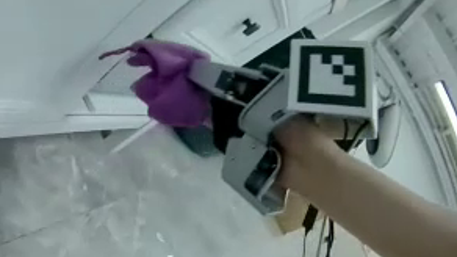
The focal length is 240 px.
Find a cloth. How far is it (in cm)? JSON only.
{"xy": [172, 99], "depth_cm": 26.9}
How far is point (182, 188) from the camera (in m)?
0.999
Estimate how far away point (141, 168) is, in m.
0.840
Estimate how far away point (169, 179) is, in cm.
95.1
